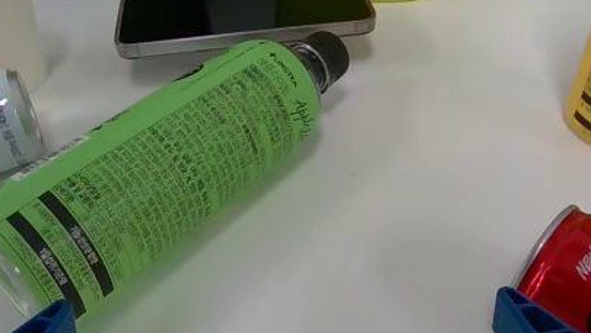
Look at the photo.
the green bottle physical width = 6.1 centimeters
